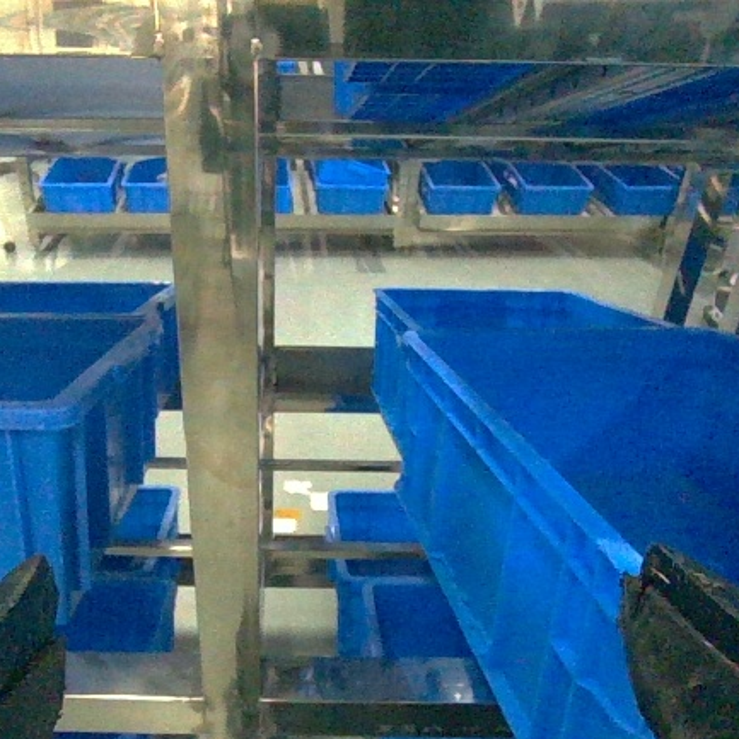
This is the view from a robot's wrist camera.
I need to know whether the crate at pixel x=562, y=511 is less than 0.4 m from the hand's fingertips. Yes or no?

yes

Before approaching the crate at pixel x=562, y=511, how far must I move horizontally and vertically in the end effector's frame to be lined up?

right: 0.129 m, then down: 0.141 m

